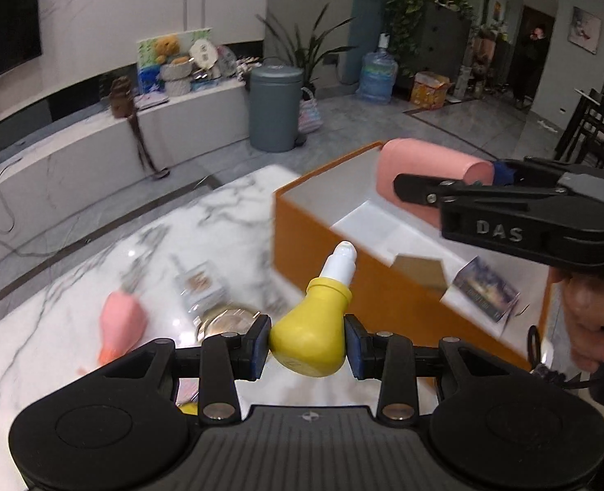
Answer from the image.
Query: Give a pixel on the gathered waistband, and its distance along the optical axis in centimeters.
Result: I can't tell, because I don't see any gathered waistband.
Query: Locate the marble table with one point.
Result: [84, 287]
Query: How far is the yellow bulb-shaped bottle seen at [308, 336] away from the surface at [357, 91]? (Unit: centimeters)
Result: Close to 248.5 cm.
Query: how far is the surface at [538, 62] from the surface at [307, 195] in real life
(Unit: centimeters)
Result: My estimate is 499.9 cm.
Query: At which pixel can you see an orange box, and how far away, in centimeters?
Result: [308, 238], 29.8 cm
